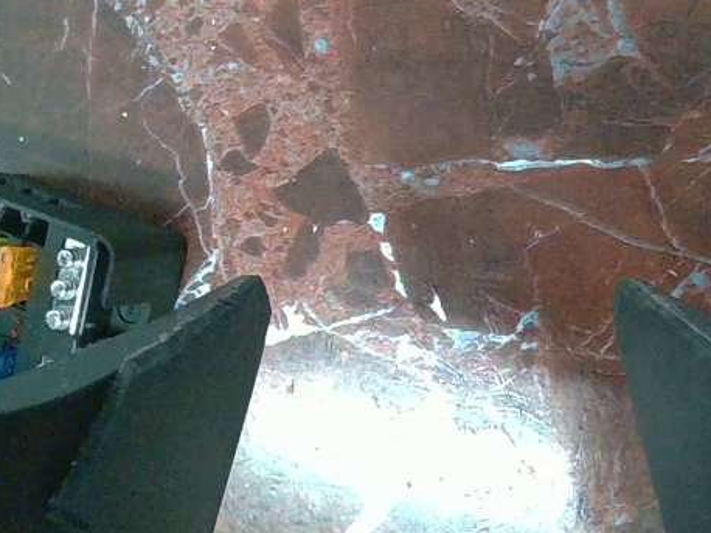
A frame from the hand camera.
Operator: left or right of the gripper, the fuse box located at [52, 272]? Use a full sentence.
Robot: For alignment with the fuse box located at [52, 272], the direction of travel is left.
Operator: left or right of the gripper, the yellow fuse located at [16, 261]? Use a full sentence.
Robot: For alignment with the yellow fuse located at [16, 261], the direction of travel is left.
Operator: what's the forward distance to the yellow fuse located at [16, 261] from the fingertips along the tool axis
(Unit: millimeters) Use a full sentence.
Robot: To be level with the yellow fuse located at [16, 261], the gripper must still advance 29 millimeters.
